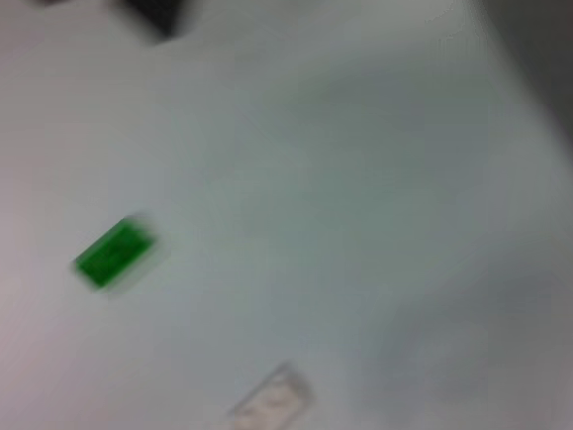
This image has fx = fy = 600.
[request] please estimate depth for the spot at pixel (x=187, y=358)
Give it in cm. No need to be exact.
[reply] Roughly 25 centimetres.
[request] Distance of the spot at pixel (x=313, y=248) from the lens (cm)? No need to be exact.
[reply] Roughly 26 centimetres.
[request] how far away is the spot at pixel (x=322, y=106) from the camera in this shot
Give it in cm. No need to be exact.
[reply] Roughly 29 centimetres.
